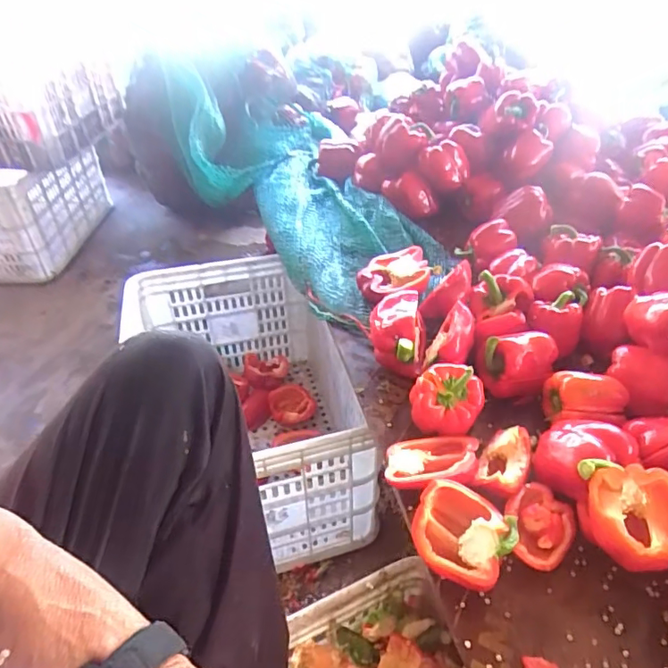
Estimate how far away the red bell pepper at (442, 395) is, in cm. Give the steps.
Opposite edges: (408, 399), (485, 399)
Real span ~ 8.6 cm
Span in pixels = 485 - 408 = 77 px
Focal length ~ 520 px
Depth = focal length * real span / span in pixels = 520 * 8.6 / 77 = 58.1 cm
